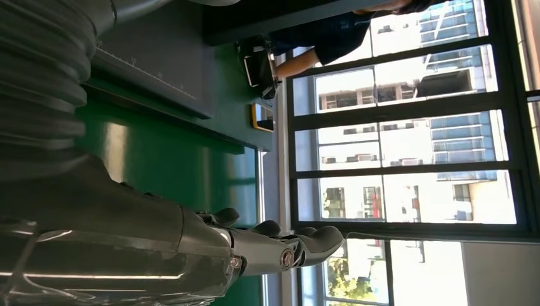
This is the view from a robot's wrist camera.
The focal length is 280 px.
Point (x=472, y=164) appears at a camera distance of 231cm.
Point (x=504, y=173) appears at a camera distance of 220cm.
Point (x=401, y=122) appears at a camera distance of 259cm.
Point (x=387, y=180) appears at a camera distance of 261cm.
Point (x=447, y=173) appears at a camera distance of 238cm.
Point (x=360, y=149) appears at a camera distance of 274cm.
